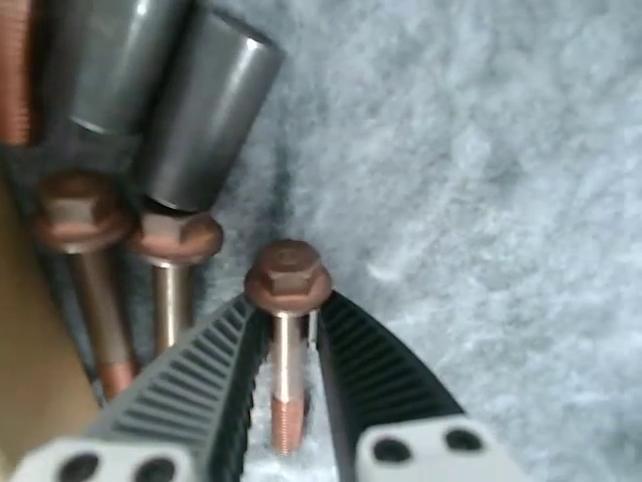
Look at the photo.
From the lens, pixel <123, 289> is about 11 centimetres away.
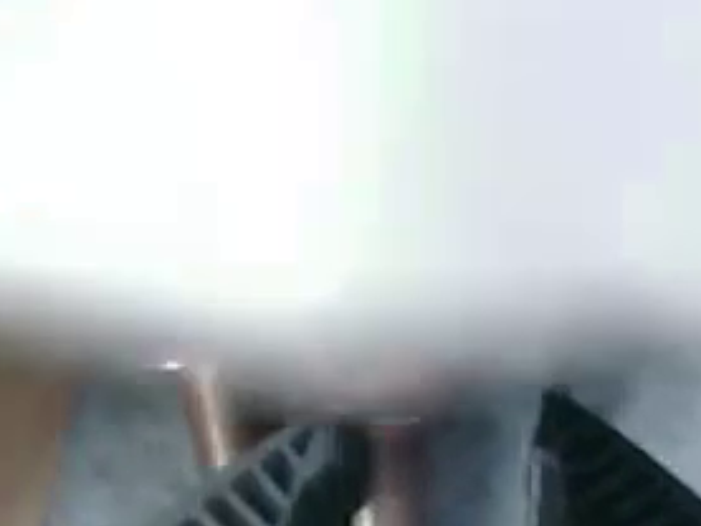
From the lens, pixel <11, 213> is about 14 centimetres away.
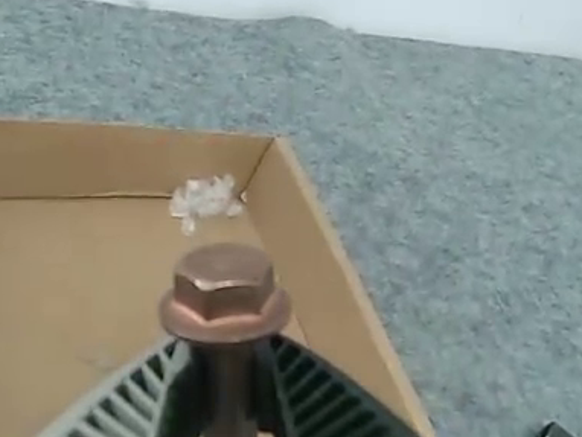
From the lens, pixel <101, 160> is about 29 centimetres away.
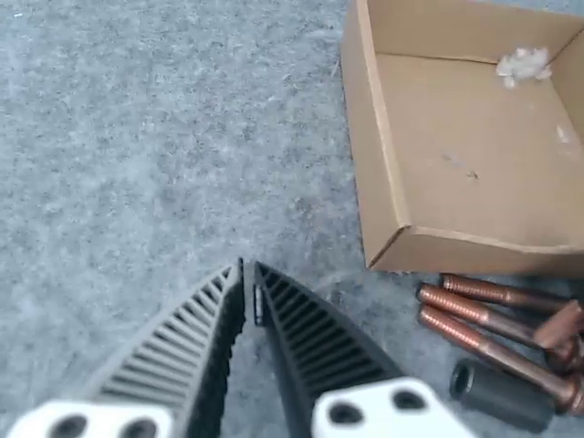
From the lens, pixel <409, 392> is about 7 centimetres away.
